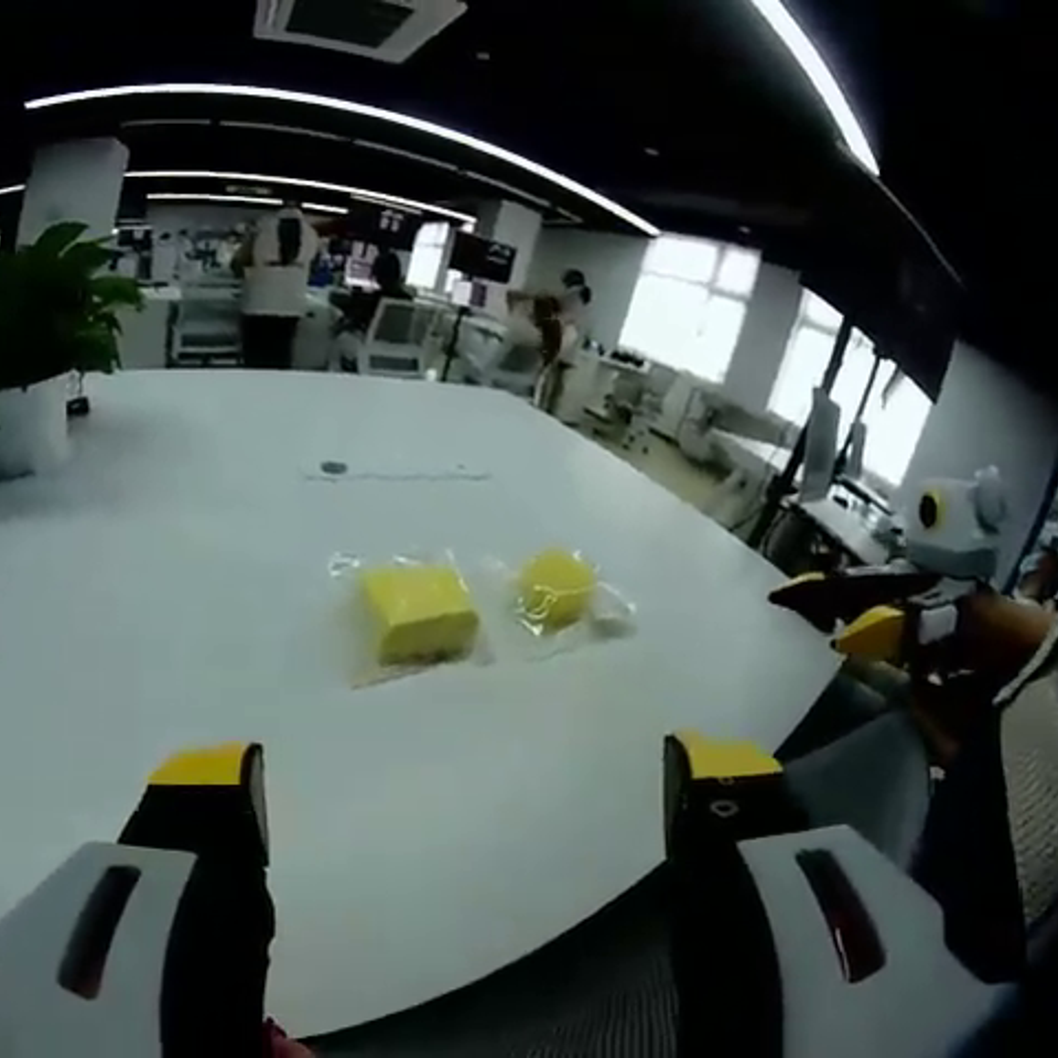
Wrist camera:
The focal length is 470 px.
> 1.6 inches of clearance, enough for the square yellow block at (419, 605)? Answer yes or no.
no
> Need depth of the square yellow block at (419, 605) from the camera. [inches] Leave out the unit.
14.6
